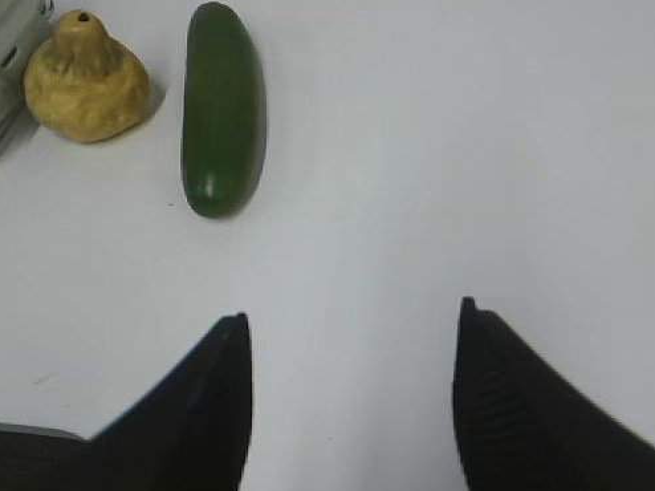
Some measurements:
From the viewpoint of this photo, the cucumber at pixel (220, 105) is 40.5 centimeters away.
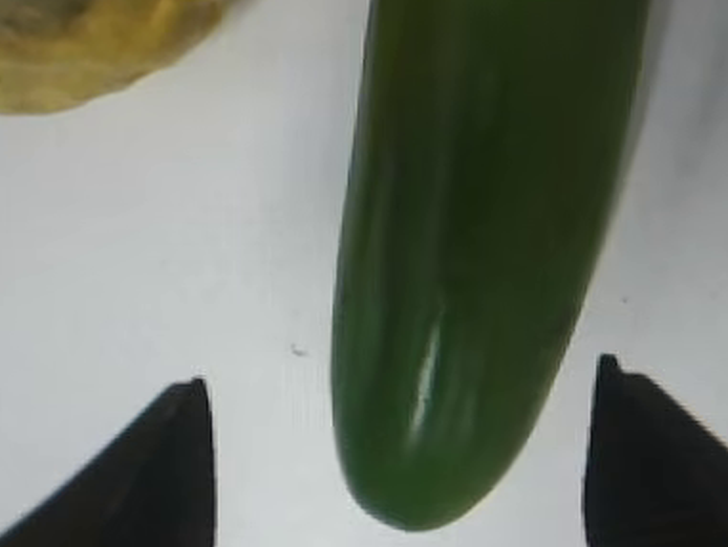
From the viewpoint of this photo, the cucumber at pixel (501, 102) is 15.0 centimeters away.
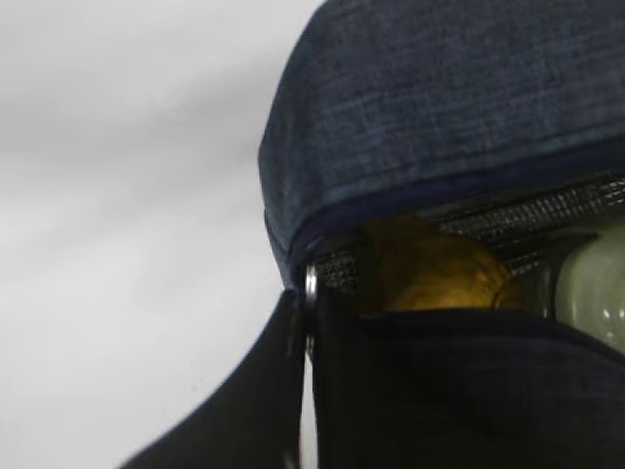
From the viewpoint of this photo, pixel (43, 158) is 33.7 centimeters away.
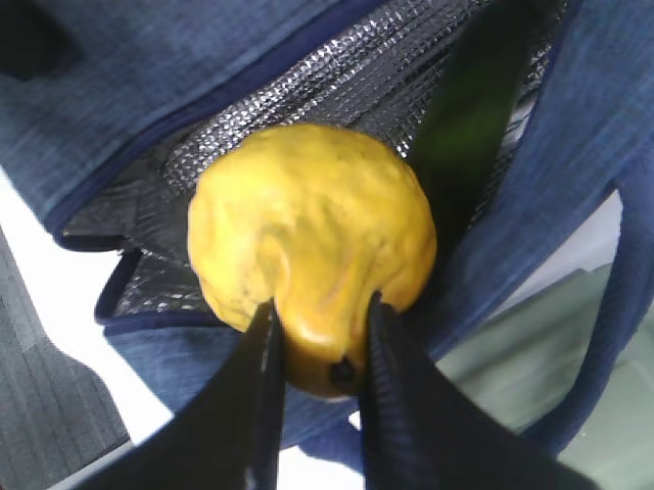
From the viewpoint of this photo, pixel (395, 336) is 9.7 centimeters away.
